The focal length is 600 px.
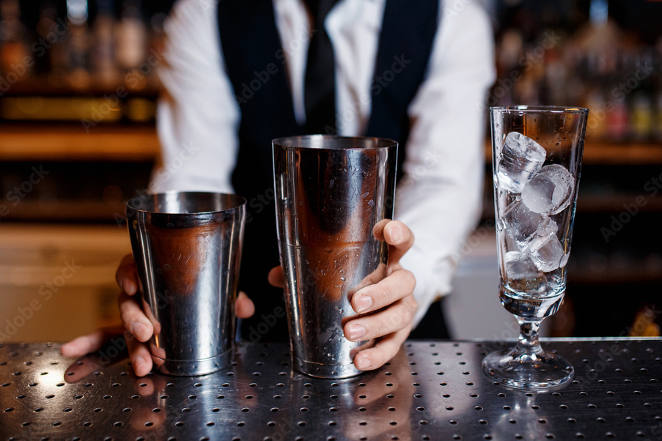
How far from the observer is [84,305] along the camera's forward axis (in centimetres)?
286

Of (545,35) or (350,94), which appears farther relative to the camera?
(545,35)

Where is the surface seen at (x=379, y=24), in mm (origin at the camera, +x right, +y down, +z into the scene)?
(122, -496, 1527)

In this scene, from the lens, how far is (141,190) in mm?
2956

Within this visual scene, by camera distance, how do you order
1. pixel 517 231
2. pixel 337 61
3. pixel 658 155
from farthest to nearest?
pixel 658 155, pixel 337 61, pixel 517 231

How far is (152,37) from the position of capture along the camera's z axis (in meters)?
3.09

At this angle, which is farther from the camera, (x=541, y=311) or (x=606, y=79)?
(x=606, y=79)

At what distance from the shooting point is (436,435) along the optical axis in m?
0.61

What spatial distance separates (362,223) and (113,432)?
0.34m

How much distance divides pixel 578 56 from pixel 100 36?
233 centimetres

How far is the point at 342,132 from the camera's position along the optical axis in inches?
61.2

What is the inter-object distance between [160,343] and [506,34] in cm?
277

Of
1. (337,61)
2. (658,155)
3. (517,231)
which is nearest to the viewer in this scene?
(517,231)

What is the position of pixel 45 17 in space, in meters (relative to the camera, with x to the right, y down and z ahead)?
(-1.52, -1.08, 3.18)

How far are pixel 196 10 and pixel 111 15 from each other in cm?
192

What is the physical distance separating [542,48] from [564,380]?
2.57m

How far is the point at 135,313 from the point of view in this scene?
2.44 feet

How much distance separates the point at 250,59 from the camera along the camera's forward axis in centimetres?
154

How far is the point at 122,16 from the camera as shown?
320cm

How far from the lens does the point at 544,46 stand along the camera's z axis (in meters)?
2.97

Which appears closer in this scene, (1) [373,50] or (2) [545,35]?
(1) [373,50]

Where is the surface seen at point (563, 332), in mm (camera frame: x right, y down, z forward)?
(1126, 545, 2968)

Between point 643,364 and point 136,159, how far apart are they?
8.13 feet
